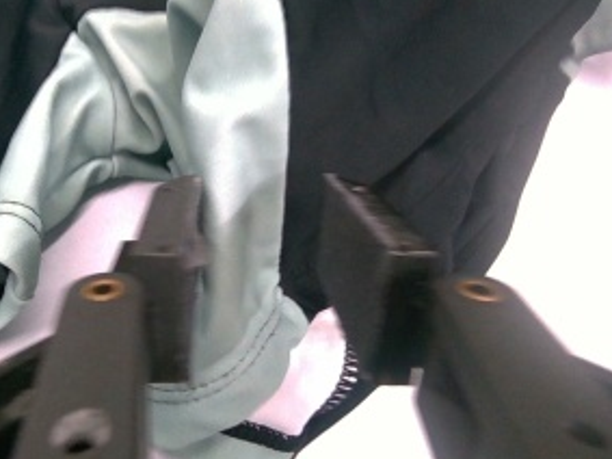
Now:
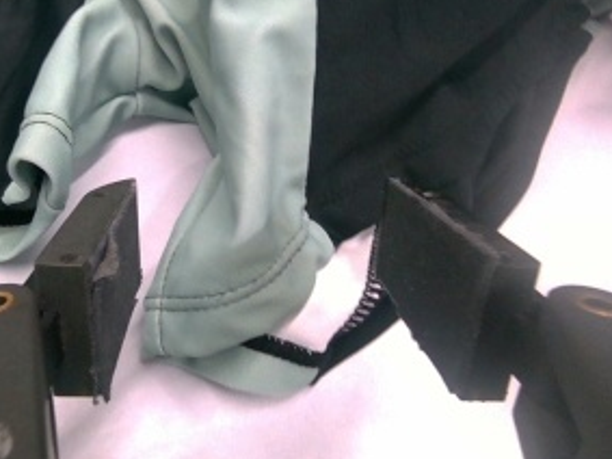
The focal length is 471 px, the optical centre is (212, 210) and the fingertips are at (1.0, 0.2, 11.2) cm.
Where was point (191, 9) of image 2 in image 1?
[168, 68]
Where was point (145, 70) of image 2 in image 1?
[121, 134]
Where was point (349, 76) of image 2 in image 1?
[324, 156]
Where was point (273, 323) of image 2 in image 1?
[246, 413]
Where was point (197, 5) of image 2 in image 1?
[173, 67]
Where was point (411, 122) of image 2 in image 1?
[390, 191]
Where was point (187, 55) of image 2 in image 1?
[163, 119]
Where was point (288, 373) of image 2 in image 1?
[264, 458]
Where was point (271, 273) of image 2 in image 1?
[243, 364]
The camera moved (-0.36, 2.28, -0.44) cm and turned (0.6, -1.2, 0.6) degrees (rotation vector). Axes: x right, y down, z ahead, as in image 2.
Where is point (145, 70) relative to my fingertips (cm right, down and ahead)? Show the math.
Same point in image 1: (121, 134)
Lens distortion: small
Without the rotation = (121, 134) rotated by (-0.6, 1.2, -0.6) degrees = (131, 140)
Shift in y = 140 - 70 = 70 px
Pixels from centre = 140 - 210 = -70 px
Depth = (focal length * move down - pixels from centre * move ahead) / shift = (471 * 2.28 - (-70) * (-0.44)) / 70 = (1073.88 - 30.8) / 70 = 1043.08 / 70 = 14.9 cm
Right of the camera = (x - centre x) * depth / focal length = (145 - 212) * 14.9 / 471 = -2.1 cm
Down from the camera = (y - centre y) * depth / focal length = (70 - 210) * 14.9 / 471 = -4.4 cm
Offset = (right, down, depth) - fingertips = (-2.1, -4.4, 14.9) - (1.0, 0.2, 11.2) = (-3.1, -4.6, 3.7) cm
Would the fingertips close on that exact spot? no
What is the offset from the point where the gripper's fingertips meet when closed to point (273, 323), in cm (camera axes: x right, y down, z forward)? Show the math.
Same point in image 1: (246, 413)
Lens distortion: small
Without the rotation = (246, 413) rotated by (-0.6, 1.2, -0.6) degrees = (258, 419)
Shift in y = 419 - 323 = 96 px
Pixels from centre = 419 - 210 = 209 px
Depth = (focal length * move down - pixels from centre * move ahead) / shift = (471 * 2.28 - 209 * (-0.44)) / 96 = (1073.88 - (-91.96)) / 96 = 1165.84 / 96 = 12.1 cm
Right of the camera = (x - centre x) * depth / focal length = (273 - 212) * 12.1 / 471 = 1.6 cm
Down from the camera = (y - centre y) * depth / focal length = (323 - 210) * 12.1 / 471 = 2.9 cm
Offset = (right, down, depth) - fingertips = (1.6, 2.9, 12.1) - (1.0, 0.2, 11.2) = (0.6, 2.7, 0.9) cm
Would the fingertips close on that exact spot? no
